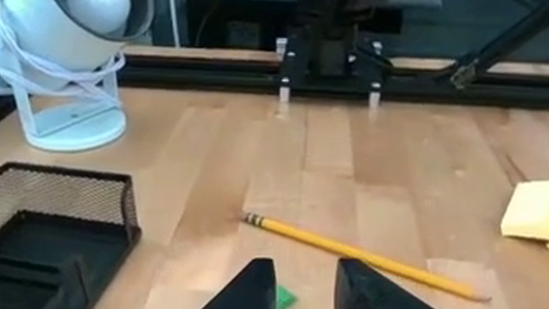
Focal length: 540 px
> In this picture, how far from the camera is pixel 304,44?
72.3 cm
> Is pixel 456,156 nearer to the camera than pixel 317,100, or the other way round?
pixel 456,156
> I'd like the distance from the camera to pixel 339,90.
65.8 cm
